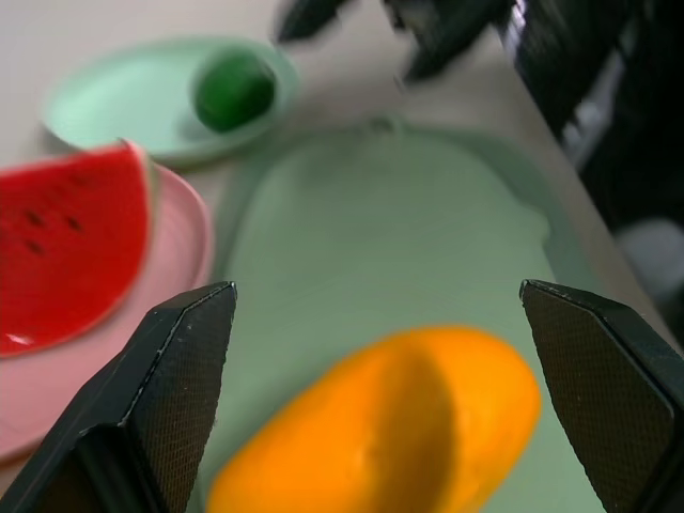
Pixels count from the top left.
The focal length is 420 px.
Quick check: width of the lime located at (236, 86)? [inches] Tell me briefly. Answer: Edge to edge, the lime located at (236, 86) spans 2.4in.
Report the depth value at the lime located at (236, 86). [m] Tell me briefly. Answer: The z-distance from the camera to the lime located at (236, 86) is 0.296m.
